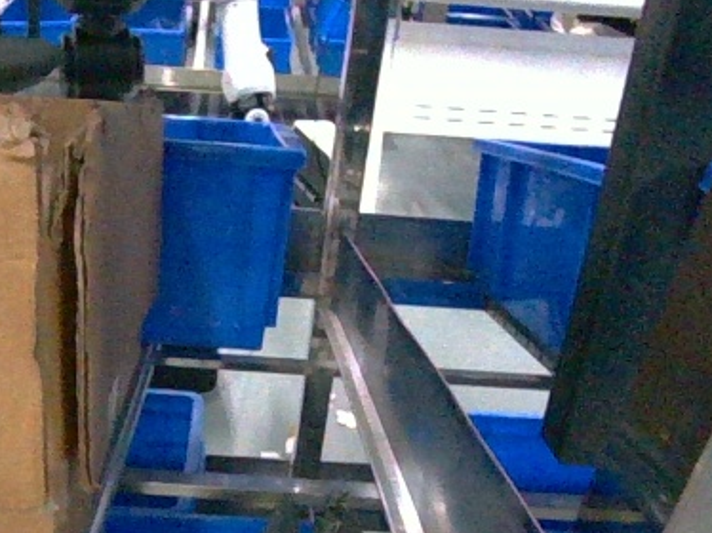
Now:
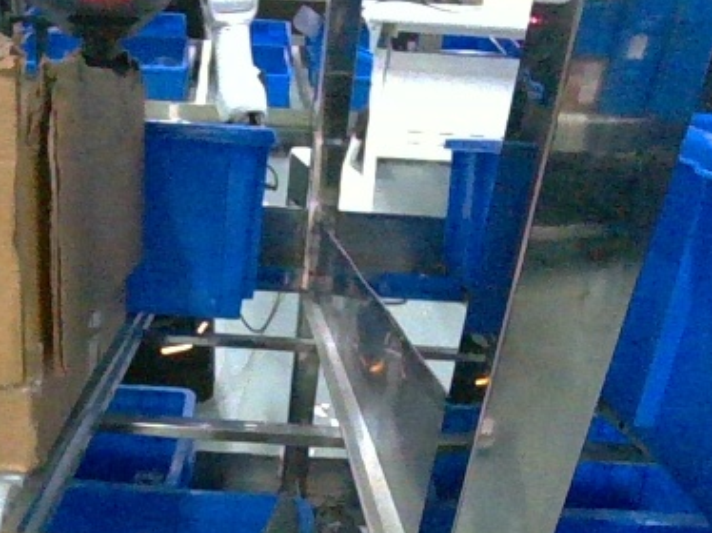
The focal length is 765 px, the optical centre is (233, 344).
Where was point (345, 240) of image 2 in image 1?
[365, 245]
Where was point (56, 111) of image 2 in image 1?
[83, 196]
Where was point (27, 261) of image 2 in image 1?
[50, 370]
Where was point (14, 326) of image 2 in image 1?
[34, 444]
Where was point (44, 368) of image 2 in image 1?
[69, 483]
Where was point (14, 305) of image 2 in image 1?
[34, 422]
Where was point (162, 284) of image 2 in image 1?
[178, 311]
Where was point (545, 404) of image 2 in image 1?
out of view
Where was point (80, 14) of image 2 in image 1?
out of view
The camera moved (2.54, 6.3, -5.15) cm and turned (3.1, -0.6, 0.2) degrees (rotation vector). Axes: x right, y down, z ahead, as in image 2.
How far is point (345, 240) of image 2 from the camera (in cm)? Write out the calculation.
Match in image 1: (365, 245)
Lens distortion: small
With the camera's turn undone = (365, 245) rotated by (-3.1, 0.6, -0.2) degrees = (372, 286)
Parallax in y = 286 - 240 = 46 px
Pixels from centre = 286 - 344 = -58 px
Depth = (focal length * move down - pixels from centre * move ahead) / parallax = (765 * 6.3 - (-58) * (-5.15)) / 46 = (4819.5 - 298.7) / 46 = 4520.8 / 46 = 98.3 cm
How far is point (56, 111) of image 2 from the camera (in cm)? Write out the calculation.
Match in image 1: (83, 196)
Lens distortion: small
With the camera's turn undone = (83, 196) rotated by (-3.1, 0.6, -0.2) degrees = (92, 239)
Parallax in y = 239 - 111 = 128 px
Pixels from centre = 239 - 344 = -105 px
Depth = (focal length * move down - pixels from centre * move ahead) / parallax = (765 * 6.3 - (-105) * (-5.15)) / 128 = (4819.5 - 540.75) / 128 = 4278.75 / 128 = 33.4 cm
